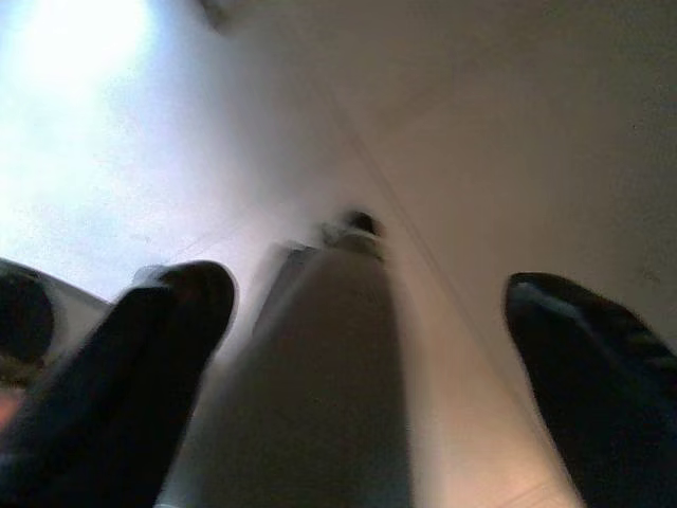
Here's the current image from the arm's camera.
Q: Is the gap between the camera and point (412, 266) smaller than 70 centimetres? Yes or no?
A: Yes.
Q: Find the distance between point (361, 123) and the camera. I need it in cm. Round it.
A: 57 centimetres.
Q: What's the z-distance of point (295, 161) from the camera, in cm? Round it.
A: 58 centimetres, roughly.
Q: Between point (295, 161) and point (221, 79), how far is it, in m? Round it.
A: Approximately 0.15 metres.
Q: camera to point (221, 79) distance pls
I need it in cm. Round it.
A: About 57 centimetres from the camera.
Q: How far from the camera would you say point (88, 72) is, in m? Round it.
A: That's 0.59 metres.
